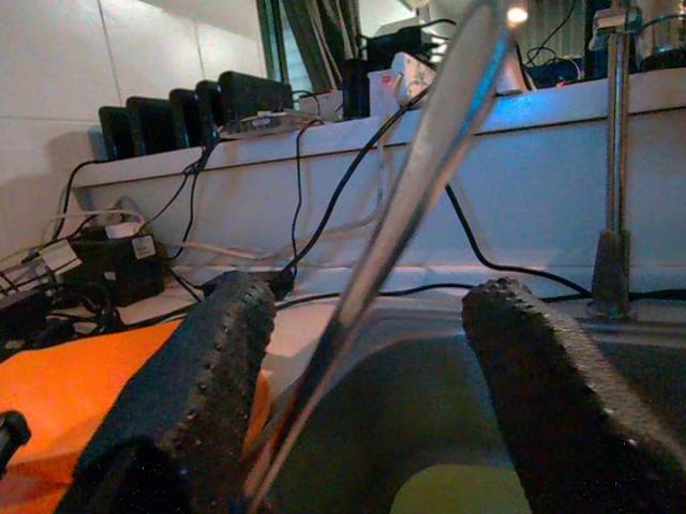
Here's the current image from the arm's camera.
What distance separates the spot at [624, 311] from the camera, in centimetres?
approx. 42.9 centimetres

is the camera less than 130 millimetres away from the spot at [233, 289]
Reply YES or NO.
YES

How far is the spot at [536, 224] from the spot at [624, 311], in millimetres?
approx. 126 millimetres

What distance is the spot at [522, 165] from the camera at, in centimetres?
approx. 48.0 centimetres

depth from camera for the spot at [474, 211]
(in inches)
approx. 20.4 inches

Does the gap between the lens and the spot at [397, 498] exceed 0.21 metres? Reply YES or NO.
YES

